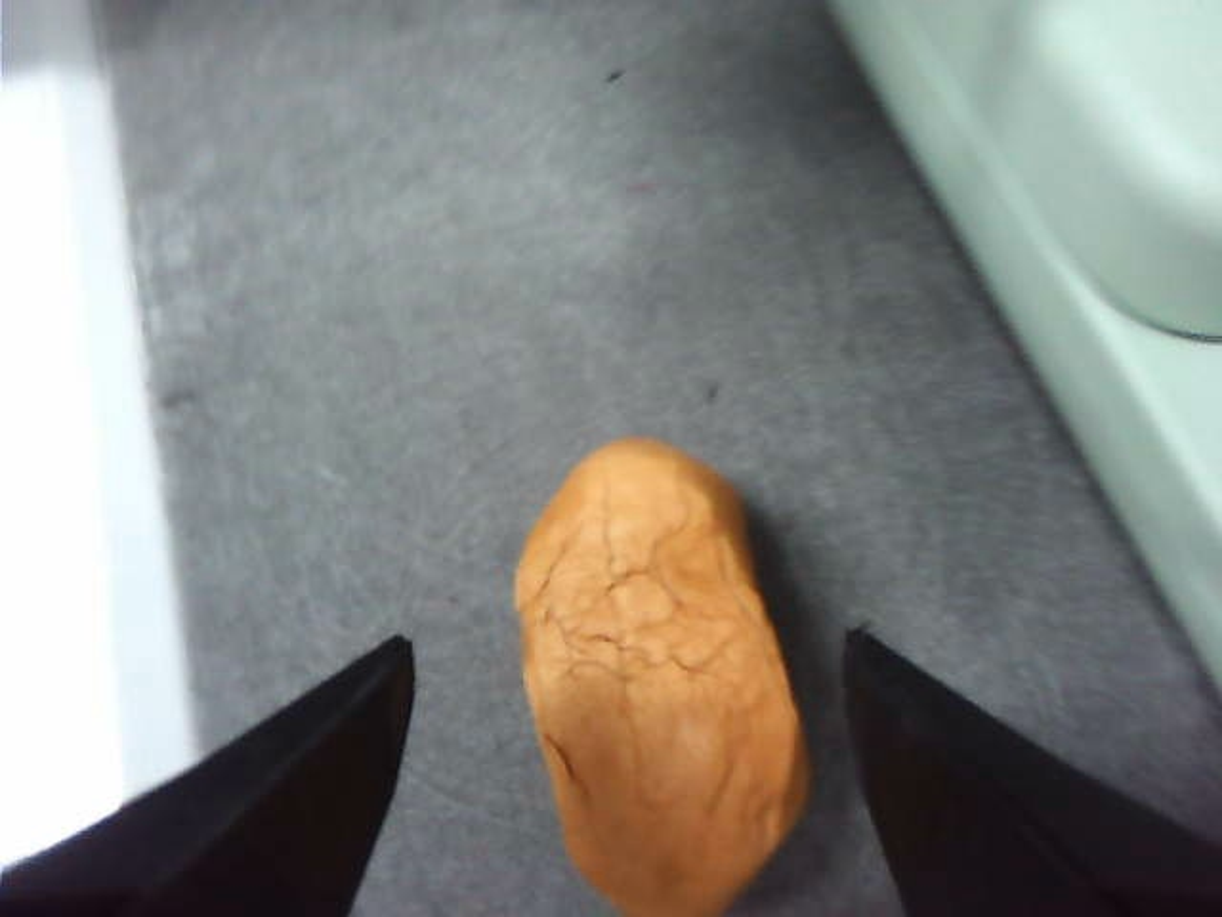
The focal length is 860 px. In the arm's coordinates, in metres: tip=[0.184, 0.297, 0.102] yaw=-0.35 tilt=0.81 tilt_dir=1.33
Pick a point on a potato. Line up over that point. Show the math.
Potato: at (669, 726)
Going straight down, the gripper lands at: (650, 699)
Offset right in the picture ≈ 0.003 m
Offset up in the picture ≈ -0.005 m
Picture right, in the arm's axes = (cos(yaw), sin(yaw)) = (cos(-0.35), sin(-0.35)) = (0.939, -0.343)
Picture up, in the arm's axes = (-sin(yaw), cos(yaw)) = (0.343, 0.939)
Move = offset right * picture right + offset up * picture up = 0.003 * (0.939, -0.343) + (-0.005) * (0.343, 0.939) = (0.001, -0.006) m
New position = tip + move = (0.184, 0.297) + (0.001, -0.006) = (0.185, 0.291) m
Length of the move = sqrt(0.001^2 + (-0.006)^2) = 0.006 m
Already lined up (within 0.02 m)? 0.006 < 0.02, so yes
